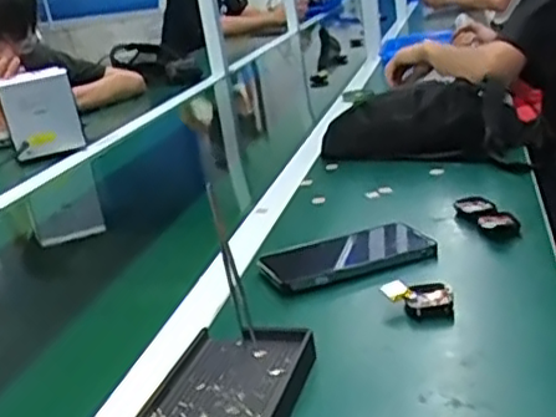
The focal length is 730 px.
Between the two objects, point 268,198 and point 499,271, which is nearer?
point 499,271

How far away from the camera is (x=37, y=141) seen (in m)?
1.323

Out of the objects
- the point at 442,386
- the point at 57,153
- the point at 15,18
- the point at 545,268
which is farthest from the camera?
the point at 15,18

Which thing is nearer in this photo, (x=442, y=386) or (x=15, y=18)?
(x=442, y=386)

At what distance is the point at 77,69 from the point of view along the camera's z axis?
5.863 feet

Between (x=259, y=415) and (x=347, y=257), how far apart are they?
293 mm

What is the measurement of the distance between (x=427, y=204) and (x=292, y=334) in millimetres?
348

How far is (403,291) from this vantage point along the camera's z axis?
23.29 inches

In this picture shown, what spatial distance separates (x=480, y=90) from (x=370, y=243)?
357mm

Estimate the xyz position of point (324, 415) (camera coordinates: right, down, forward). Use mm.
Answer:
(30, 134, 470)

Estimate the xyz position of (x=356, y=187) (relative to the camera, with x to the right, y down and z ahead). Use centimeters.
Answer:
(9.8, -2.6, 91.7)

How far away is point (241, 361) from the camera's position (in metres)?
0.527

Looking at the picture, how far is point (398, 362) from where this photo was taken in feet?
1.737

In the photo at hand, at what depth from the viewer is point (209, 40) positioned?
1937 mm

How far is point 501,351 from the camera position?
0.509 m

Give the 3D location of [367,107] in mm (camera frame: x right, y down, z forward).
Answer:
(122, -137, 1002)

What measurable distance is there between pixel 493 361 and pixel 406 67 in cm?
102.3

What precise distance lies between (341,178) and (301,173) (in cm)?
5.4

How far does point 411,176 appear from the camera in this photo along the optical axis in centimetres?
93.6

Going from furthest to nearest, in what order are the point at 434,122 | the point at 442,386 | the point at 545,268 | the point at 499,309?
the point at 434,122
the point at 545,268
the point at 499,309
the point at 442,386

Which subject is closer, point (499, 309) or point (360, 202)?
point (499, 309)

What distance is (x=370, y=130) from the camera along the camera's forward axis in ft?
3.323

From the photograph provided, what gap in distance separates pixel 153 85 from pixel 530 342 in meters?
1.604
